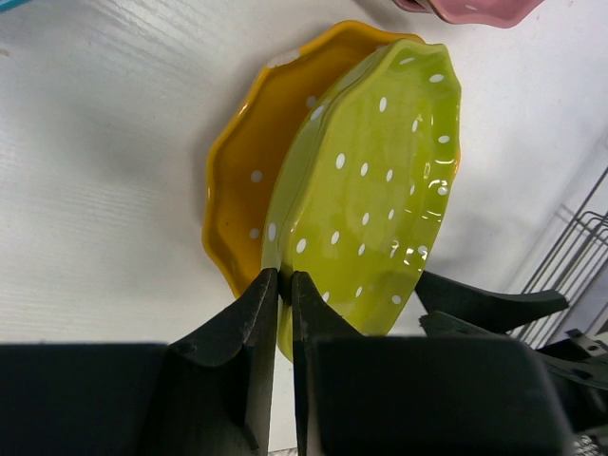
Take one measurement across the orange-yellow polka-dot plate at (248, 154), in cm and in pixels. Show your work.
Real size ≈ 15.0 cm
Edges: (205, 248), (364, 24)
Size in pixels = √((364 - 205)² + (248 - 24)²) = 275 px
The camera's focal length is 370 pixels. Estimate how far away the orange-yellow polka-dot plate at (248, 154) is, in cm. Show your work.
Distance from the camera = focal length × real size / size in pixels = 370 × 15.0 / 275 = 20.2 cm
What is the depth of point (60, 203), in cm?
18.1
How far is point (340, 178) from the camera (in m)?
0.195
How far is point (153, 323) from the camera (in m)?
0.238
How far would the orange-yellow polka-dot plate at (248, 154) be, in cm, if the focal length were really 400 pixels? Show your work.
Distance from the camera = focal length × real size / size in pixels = 400 × 15.0 / 275 = 21.8 cm
